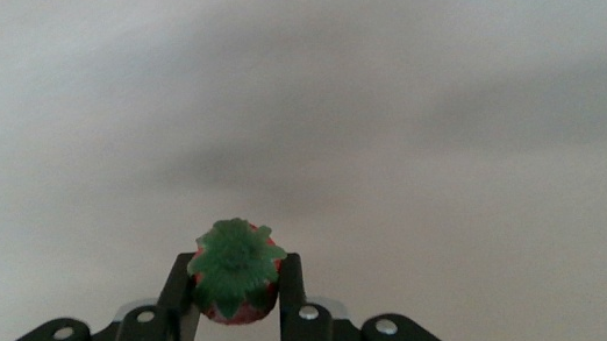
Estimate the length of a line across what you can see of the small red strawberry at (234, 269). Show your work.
Actual span ≈ 3.5 cm
Opposite edges: (222, 322), (246, 221)
Span in the image = √((246 − 222)² + (322 − 221)²) = 104 px
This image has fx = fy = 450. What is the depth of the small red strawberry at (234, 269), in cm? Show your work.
Depth = focal length × actual span ÷ span in the image = 450 × 3.5 ÷ 104 = 15.1 cm
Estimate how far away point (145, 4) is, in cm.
27.7
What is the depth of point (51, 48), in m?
0.31
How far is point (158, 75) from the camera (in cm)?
28.9
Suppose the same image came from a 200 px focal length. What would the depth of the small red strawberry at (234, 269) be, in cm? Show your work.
Depth = focal length × actual span ÷ span in the image = 200 × 3.5 ÷ 104 = 6.7 cm
